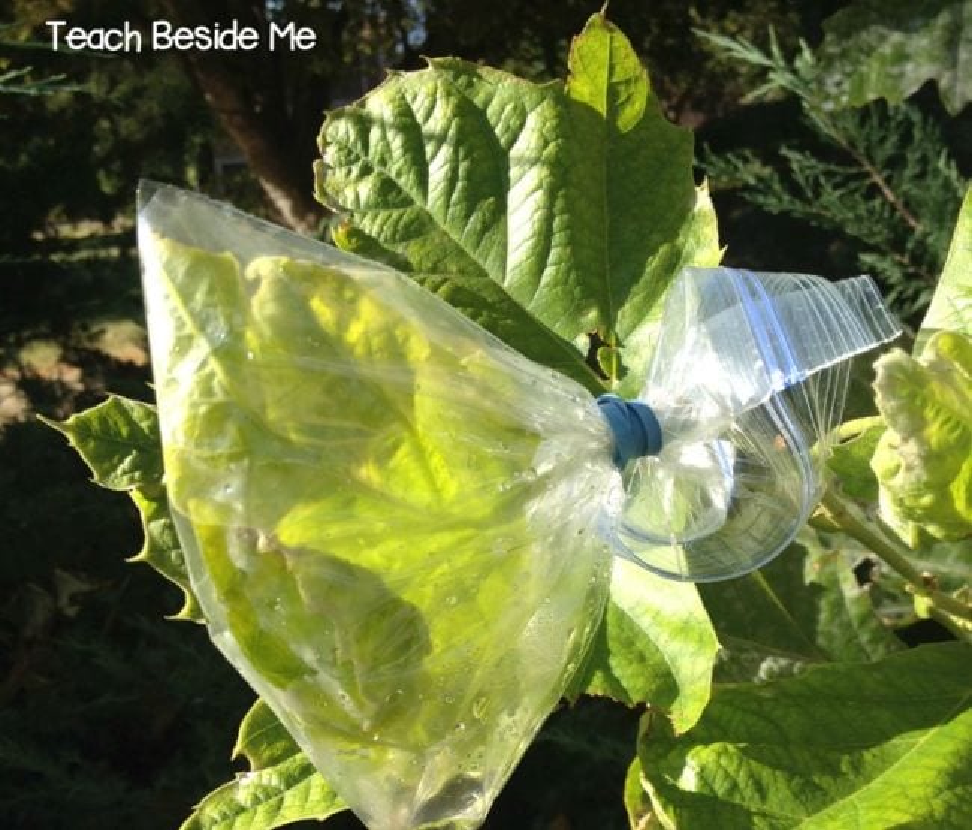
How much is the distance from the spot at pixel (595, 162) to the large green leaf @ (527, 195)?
Around 26 millimetres.
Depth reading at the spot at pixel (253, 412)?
Around 382 millimetres.
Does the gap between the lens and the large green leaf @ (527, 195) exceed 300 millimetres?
Yep.
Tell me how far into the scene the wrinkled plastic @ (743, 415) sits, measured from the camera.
Around 476 millimetres.
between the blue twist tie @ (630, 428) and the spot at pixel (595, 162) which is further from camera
The spot at pixel (595, 162).
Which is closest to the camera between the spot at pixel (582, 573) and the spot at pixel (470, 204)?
The spot at pixel (582, 573).
